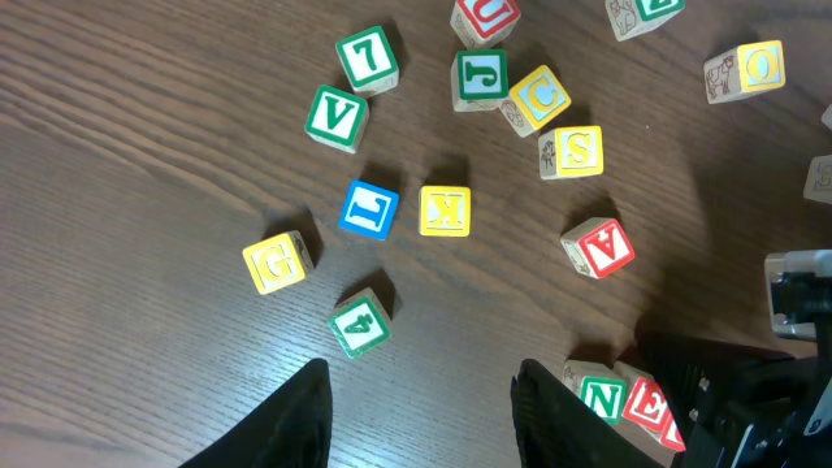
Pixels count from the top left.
Query: Is the gap between the fingertips and the pale-yellow-topped wooden cube near column 278, row 260 smaller than 380 mm?
A) No
B) Yes
Result: B
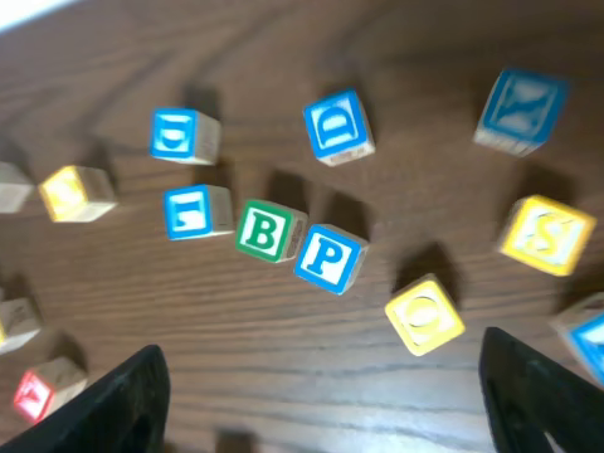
Query: Is the gap between the fingertips and the pale-yellow-topped wooden cube near column 77, row 190 smaller than 400 mm?
A) Yes
B) No
Result: A
